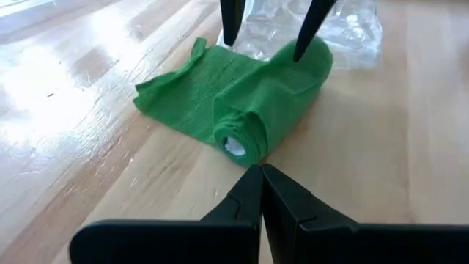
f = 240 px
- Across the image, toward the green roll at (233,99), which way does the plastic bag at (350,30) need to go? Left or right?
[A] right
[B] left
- [B]
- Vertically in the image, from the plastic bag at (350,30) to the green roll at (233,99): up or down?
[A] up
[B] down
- [B]
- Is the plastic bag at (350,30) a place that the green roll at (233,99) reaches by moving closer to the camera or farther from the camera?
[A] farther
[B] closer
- [A]
